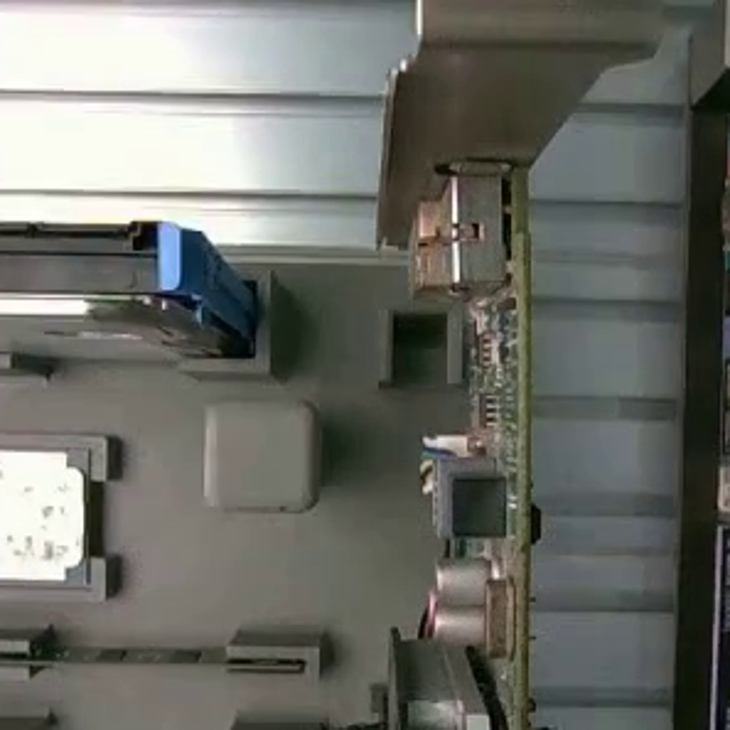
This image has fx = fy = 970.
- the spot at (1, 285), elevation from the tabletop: 15 centimetres
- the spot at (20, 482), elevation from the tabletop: 2 centimetres
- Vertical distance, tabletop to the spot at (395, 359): 3 centimetres
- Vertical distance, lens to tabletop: 39 centimetres
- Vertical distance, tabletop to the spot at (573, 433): 0 centimetres
